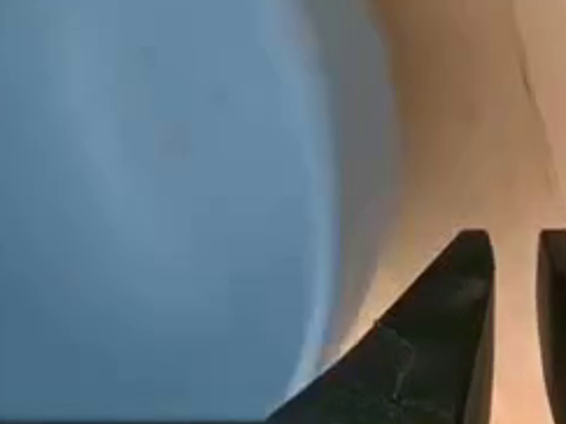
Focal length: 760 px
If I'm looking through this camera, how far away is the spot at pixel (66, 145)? 19.9 cm
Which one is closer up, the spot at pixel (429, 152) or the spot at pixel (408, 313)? the spot at pixel (408, 313)
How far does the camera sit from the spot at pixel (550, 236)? 9.6 cm
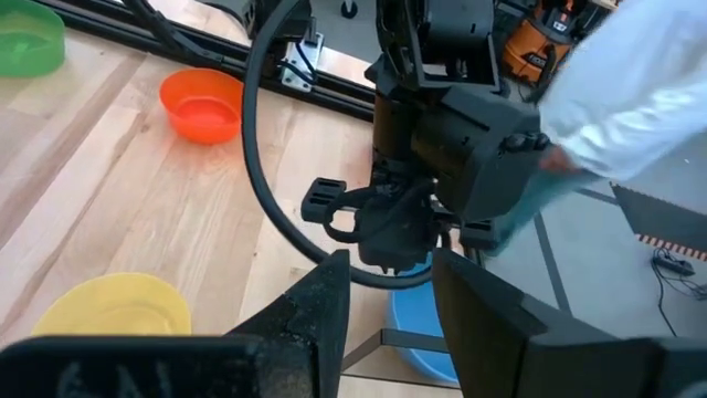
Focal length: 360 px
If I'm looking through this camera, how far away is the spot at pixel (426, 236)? 28.6 cm
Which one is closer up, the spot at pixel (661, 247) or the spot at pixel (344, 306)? the spot at pixel (344, 306)
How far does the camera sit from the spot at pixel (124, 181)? 42.1 cm
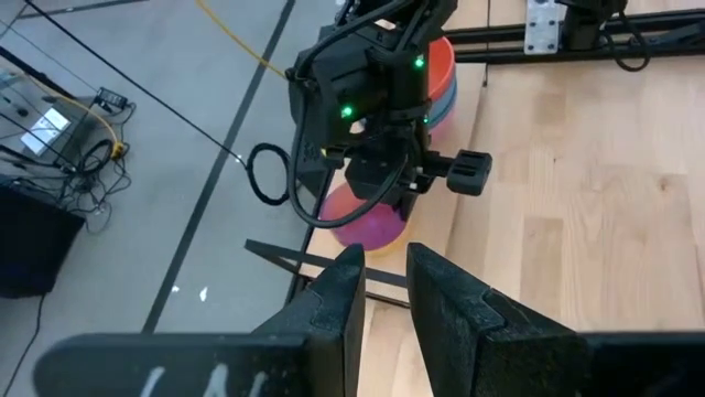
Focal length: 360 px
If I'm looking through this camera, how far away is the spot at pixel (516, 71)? 61.6 cm
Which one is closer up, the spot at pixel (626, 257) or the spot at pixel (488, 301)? the spot at pixel (488, 301)
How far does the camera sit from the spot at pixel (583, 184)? 49.8 cm
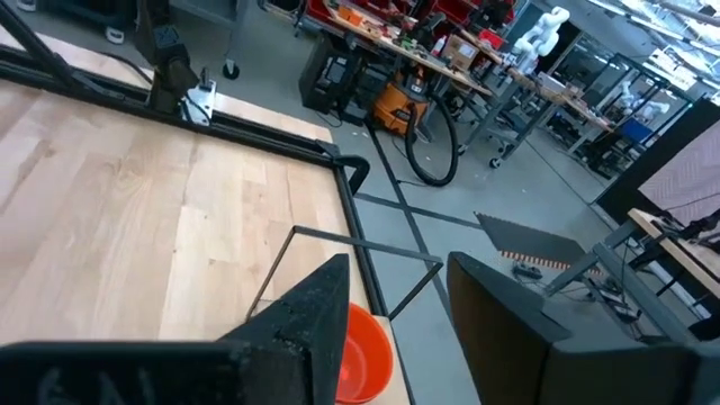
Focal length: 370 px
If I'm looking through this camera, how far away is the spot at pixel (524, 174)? 413.0 cm
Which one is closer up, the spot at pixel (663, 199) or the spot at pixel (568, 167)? the spot at pixel (663, 199)
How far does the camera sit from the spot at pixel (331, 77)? 273.4 cm
